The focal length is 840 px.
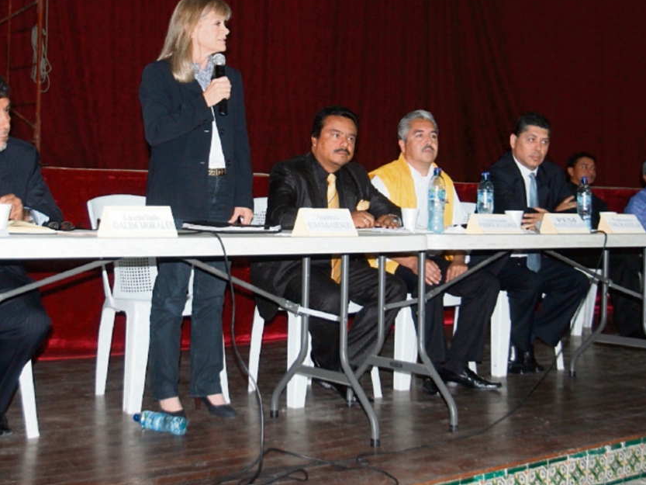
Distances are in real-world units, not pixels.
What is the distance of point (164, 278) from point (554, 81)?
475 centimetres

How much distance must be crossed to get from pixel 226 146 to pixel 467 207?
147cm

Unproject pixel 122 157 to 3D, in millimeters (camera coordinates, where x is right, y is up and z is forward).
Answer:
(-1115, 471, 4623)

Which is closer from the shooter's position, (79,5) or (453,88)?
(79,5)

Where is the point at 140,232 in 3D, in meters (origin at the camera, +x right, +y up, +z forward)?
(-0.41, 0.02, 1.89)

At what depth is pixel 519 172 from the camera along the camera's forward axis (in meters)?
3.56

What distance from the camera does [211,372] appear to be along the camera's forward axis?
8.66 feet

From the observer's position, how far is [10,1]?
4.48m

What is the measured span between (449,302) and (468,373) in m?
0.30

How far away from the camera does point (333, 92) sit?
5368 millimetres

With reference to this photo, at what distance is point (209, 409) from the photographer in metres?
2.67

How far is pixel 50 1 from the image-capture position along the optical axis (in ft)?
14.4

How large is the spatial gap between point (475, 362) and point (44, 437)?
5.76ft

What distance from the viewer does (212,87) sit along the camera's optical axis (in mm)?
2238

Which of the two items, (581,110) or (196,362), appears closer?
(196,362)

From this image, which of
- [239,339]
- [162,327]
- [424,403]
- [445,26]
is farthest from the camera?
[445,26]

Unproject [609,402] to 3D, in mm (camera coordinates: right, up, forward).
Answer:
(1017, -568, 3072)

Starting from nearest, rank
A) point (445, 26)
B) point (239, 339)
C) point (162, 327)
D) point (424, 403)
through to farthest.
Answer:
point (162, 327) < point (424, 403) < point (239, 339) < point (445, 26)

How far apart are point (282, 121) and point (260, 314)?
2.40 metres

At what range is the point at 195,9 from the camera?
244 cm

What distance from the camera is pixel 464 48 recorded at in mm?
5946

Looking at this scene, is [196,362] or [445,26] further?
[445,26]

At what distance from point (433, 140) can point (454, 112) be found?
271 centimetres
